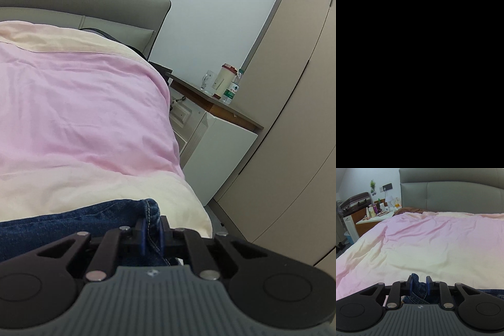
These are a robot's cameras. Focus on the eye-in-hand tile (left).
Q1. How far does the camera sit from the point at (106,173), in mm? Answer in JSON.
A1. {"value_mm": 282}

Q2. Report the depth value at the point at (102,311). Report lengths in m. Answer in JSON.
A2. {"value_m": 0.037}

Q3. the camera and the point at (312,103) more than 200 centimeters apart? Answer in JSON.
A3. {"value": false}

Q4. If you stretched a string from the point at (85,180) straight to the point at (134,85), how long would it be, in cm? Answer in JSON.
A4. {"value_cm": 26.1}

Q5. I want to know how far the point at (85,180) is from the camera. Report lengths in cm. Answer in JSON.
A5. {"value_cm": 25.1}

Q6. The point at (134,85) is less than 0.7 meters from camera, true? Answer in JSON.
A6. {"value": true}

